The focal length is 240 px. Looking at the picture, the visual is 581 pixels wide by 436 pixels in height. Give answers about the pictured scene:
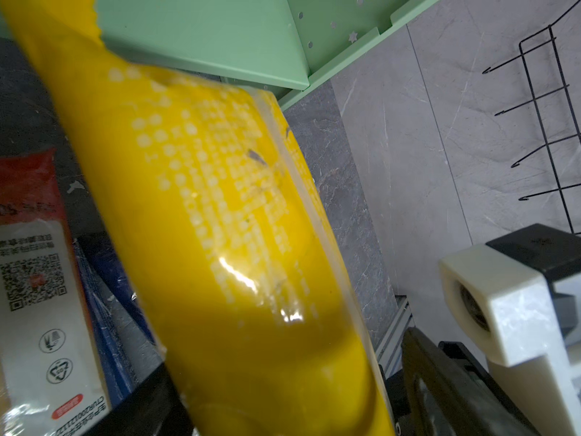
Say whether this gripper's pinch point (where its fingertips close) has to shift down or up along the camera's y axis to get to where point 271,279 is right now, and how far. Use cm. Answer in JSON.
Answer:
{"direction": "up", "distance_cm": 3.2}

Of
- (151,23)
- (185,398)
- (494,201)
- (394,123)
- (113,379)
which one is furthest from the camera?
(394,123)

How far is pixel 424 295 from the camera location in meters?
0.59

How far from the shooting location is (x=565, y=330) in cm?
7.5

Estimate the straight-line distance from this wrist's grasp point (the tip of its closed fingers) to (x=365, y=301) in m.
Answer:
0.42

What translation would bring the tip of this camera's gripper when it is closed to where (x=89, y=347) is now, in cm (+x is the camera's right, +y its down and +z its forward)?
(-12.3, 2.4, 5.9)

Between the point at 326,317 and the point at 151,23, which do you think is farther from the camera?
the point at 151,23

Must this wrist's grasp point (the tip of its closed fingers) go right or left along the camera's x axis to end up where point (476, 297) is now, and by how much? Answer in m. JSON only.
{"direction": "right", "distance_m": 0.059}

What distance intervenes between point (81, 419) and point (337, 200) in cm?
42.1

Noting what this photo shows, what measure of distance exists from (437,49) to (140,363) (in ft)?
2.15

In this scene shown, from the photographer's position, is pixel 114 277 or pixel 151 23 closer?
pixel 151 23

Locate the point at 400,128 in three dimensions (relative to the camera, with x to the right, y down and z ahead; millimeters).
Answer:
(258, -196, 543)

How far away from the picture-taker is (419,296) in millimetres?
600

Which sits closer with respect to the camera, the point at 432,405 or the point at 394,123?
the point at 432,405

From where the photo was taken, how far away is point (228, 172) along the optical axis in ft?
0.20

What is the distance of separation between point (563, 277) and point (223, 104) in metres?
0.11

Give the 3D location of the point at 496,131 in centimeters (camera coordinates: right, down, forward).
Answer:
(39.8, -15.5, 43.6)

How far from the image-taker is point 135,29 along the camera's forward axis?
0.14 meters

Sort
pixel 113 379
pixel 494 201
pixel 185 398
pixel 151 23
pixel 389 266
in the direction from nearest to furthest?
1. pixel 185 398
2. pixel 151 23
3. pixel 113 379
4. pixel 494 201
5. pixel 389 266

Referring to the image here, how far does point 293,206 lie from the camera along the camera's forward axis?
73mm

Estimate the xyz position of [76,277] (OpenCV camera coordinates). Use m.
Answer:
(-0.129, 0.033, 0.159)

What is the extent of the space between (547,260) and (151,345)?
0.861 feet

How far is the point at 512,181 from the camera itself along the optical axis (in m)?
0.44

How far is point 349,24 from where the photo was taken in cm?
21.9

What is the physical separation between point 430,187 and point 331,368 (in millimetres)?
565

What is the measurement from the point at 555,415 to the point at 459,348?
0.205 ft

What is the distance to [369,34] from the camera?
0.672 feet
